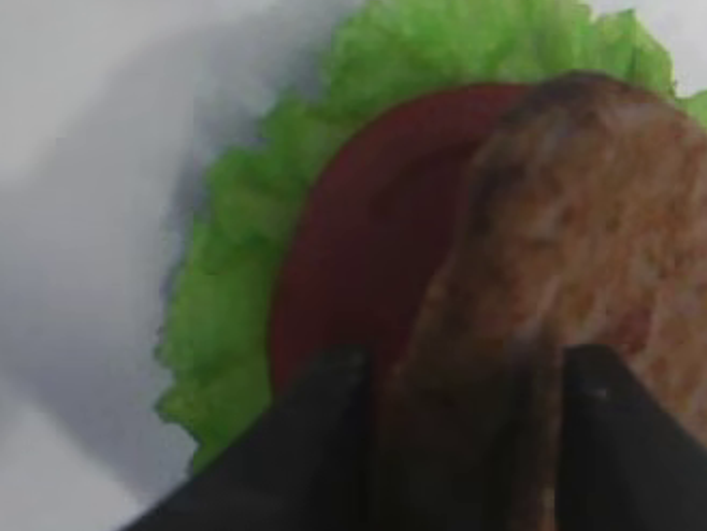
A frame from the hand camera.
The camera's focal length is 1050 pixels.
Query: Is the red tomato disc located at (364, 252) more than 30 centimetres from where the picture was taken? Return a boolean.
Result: False
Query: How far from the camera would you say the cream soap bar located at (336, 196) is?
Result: I can't tell, because I don't see any cream soap bar.
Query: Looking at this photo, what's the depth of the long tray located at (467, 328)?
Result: The camera can't see the long tray from here.
